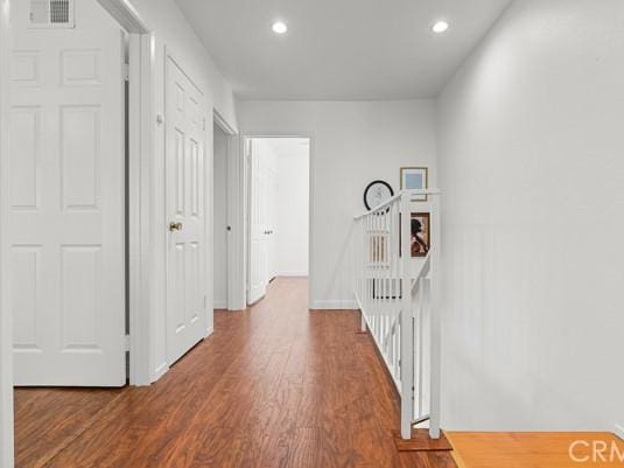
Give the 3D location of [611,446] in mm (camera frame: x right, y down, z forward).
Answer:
(951, 673, 1390)

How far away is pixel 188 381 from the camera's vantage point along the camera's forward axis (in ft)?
8.62

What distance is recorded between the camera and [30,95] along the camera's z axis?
8.18 ft

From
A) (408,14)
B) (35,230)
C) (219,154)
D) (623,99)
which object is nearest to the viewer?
(623,99)

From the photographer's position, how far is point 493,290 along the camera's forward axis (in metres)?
3.40

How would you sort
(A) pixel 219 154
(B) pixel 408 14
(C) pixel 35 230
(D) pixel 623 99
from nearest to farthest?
(D) pixel 623 99, (C) pixel 35 230, (B) pixel 408 14, (A) pixel 219 154

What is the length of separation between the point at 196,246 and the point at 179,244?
0.43 m

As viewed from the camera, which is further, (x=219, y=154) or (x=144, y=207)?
(x=219, y=154)

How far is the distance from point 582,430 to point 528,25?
7.86ft

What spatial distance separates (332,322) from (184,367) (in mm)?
1820

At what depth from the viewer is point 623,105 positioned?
1.89m

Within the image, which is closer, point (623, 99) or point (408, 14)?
point (623, 99)

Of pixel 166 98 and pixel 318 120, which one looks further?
pixel 318 120

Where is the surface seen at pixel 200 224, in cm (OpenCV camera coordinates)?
(-89, -7, 357)

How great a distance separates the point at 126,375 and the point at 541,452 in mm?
2183

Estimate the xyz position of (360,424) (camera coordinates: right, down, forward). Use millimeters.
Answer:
(221, 857, 1998)

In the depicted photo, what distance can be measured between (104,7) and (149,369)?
1938 millimetres

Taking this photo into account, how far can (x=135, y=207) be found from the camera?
2.54 m

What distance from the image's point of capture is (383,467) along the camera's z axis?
1.62m

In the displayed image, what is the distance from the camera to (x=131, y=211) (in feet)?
8.33

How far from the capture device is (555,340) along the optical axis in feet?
7.99

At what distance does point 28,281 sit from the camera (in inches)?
97.8

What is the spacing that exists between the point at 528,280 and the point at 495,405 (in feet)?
3.48
